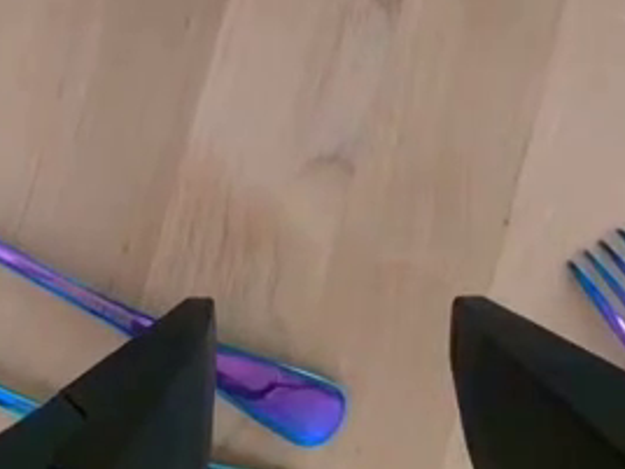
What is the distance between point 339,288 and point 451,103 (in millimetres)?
61

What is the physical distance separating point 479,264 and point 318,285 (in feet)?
0.154

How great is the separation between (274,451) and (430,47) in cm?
12.1

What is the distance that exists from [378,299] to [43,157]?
0.100 metres

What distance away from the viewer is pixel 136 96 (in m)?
0.203

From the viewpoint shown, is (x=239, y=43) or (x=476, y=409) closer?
(x=476, y=409)

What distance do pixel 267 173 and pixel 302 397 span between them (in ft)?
0.203

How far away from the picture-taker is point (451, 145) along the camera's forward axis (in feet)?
0.711

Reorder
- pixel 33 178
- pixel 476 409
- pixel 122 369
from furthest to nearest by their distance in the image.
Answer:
pixel 33 178
pixel 476 409
pixel 122 369

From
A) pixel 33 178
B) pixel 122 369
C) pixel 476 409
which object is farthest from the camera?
pixel 33 178

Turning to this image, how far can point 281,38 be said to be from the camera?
0.209 metres

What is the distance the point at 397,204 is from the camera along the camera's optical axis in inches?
8.46

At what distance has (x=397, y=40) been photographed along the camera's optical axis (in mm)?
213

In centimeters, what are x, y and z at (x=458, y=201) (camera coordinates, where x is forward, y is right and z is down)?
(21.8, 4.1, -1.0)

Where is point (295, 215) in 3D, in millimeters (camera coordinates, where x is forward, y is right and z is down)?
(211, -5, -5)

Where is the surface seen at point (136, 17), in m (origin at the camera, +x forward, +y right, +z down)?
(0.203, -0.048, -0.059)

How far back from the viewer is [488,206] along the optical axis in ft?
0.718

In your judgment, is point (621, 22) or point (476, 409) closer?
point (476, 409)

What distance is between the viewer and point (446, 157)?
21.7 centimetres

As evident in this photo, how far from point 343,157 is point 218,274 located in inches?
1.88

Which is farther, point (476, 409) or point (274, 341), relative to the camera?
point (274, 341)

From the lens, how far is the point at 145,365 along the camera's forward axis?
0.081 metres

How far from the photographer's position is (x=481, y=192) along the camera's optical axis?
0.717 ft
